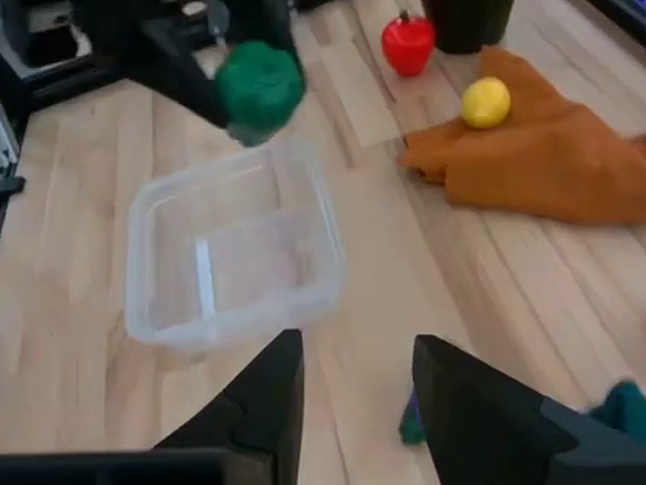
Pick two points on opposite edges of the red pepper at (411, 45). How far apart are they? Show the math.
True span ≈ 5.6 cm
Edge pixels: (382, 31), (430, 55)
Span in the image = sqrt((430 - 382)^2 + (55 - 31)^2) = 54 px
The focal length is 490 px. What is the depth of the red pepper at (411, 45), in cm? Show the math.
Depth = focal length * true span / span in the image = 490 * 5.6 / 54 = 50.8 cm
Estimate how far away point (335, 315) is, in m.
0.400
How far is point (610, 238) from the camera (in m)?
0.378
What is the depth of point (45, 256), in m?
0.529
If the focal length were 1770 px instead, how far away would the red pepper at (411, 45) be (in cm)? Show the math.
Depth = focal length * true span / span in the image = 1770 * 5.6 / 54 = 183.6 cm
